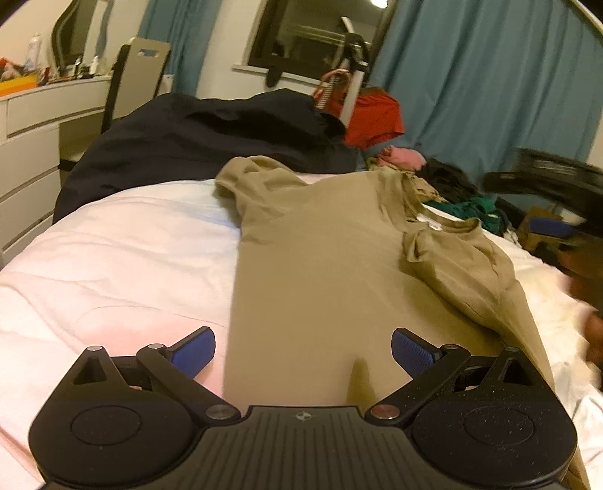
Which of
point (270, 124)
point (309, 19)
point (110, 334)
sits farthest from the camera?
point (309, 19)

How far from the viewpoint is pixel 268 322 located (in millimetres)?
198

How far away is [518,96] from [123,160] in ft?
6.017

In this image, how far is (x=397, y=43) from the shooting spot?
101.9 cm

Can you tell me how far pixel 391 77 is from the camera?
1.138 meters

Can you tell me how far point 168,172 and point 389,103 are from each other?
3.225ft

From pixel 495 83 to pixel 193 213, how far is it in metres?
1.666

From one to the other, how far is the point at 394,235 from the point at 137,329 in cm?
31.3

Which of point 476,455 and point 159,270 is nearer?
point 476,455

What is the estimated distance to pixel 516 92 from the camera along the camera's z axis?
1.034 meters

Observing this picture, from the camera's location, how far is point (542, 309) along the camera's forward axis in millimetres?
371

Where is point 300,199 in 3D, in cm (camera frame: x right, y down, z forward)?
(-0.5, -7.5, 34.0)

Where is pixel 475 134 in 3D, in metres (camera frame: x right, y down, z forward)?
(0.945, -0.696, 1.230)

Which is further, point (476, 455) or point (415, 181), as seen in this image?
point (415, 181)

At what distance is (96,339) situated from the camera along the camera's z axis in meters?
0.144

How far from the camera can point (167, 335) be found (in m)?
0.169

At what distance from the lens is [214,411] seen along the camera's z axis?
60mm

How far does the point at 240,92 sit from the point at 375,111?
0.835 metres

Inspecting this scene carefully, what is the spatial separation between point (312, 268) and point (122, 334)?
0.166 m

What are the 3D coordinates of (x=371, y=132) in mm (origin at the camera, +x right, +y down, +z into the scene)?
(278, -533, 1059)

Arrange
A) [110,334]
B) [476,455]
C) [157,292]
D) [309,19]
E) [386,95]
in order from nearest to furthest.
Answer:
1. [476,455]
2. [110,334]
3. [157,292]
4. [386,95]
5. [309,19]

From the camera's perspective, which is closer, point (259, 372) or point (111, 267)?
point (259, 372)

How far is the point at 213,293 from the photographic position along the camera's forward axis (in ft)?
0.698
